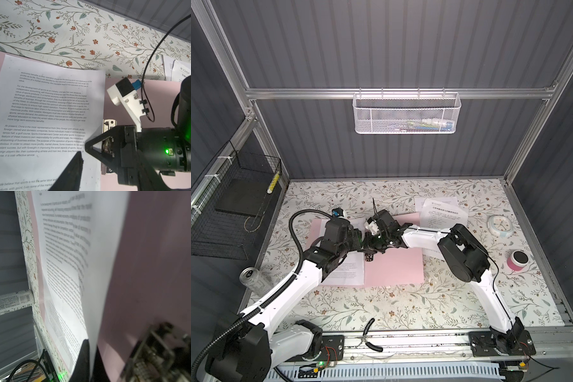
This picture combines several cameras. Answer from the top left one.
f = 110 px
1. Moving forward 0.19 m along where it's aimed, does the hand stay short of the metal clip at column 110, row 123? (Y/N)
N
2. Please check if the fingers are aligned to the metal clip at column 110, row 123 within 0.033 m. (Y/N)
N
